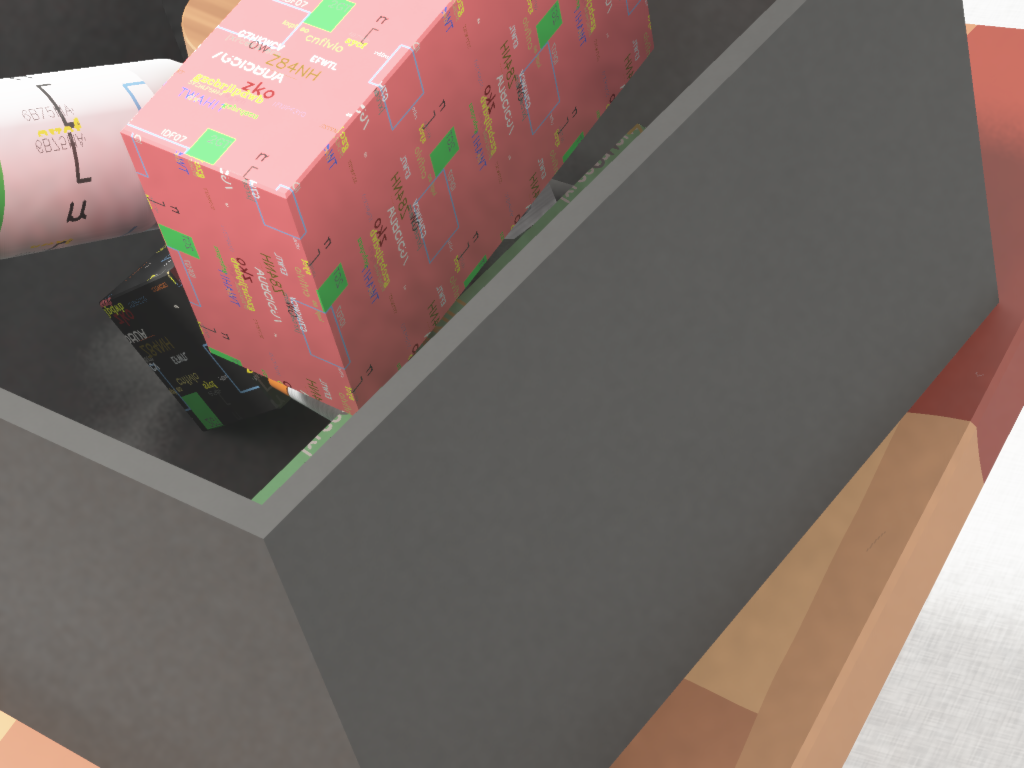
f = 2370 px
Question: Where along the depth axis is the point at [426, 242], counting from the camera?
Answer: It's 26.9 in away.

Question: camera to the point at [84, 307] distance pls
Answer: It's about 35.8 in away.

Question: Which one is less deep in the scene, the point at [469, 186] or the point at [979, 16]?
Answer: It looks like the point at [469, 186] is nearer.

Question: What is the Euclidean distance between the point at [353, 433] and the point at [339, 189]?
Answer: Around 3.9 in.

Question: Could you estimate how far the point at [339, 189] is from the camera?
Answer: It's about 25.0 in away.

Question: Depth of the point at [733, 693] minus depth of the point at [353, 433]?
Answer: Depth difference is 5.4 in.

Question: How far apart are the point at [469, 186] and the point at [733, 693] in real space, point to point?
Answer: Best guess: 6.6 in.

